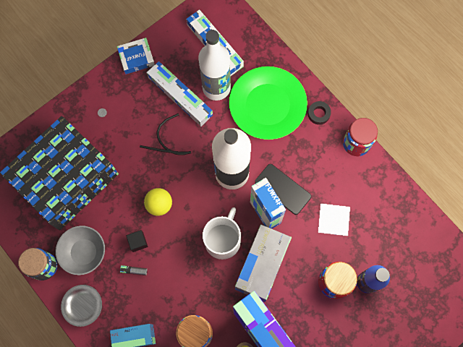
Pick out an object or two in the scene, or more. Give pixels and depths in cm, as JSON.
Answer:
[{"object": "plate", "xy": [268, 103], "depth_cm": 172.7}, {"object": "box", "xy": [59, 173], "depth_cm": 158.4}]

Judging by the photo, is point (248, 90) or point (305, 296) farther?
point (248, 90)

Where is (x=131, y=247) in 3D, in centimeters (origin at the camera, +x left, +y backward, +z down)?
(24.8, -159.4, 18.3)

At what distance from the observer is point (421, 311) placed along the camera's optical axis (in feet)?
5.206

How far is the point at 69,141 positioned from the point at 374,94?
1359mm

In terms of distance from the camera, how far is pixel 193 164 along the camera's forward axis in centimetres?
168.9

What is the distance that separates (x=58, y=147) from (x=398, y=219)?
34.51 inches

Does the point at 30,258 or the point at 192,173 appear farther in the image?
the point at 192,173

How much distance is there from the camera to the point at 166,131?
171.3cm

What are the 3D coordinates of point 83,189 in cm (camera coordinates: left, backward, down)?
(36.1, -157.3, 3.8)

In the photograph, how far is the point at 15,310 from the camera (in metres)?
2.330

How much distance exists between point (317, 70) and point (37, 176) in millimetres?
1341

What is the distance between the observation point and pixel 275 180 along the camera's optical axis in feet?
5.471

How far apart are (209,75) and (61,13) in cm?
130.3

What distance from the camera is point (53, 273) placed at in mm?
1607

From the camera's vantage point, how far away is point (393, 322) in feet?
5.186

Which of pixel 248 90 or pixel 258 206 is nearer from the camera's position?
pixel 258 206

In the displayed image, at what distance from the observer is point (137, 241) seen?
1598mm
